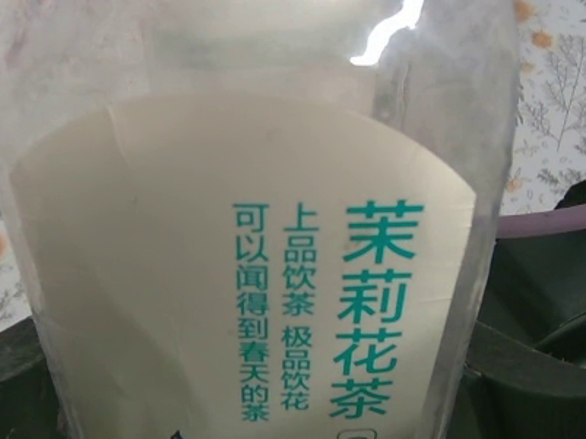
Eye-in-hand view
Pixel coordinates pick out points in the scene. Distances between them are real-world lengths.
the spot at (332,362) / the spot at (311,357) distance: 0.003 m
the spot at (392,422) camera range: 0.079 m
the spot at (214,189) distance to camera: 0.060 m
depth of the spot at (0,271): 0.496 m
